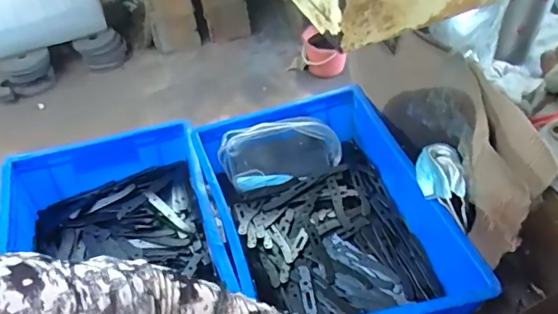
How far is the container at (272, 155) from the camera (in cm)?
80.2
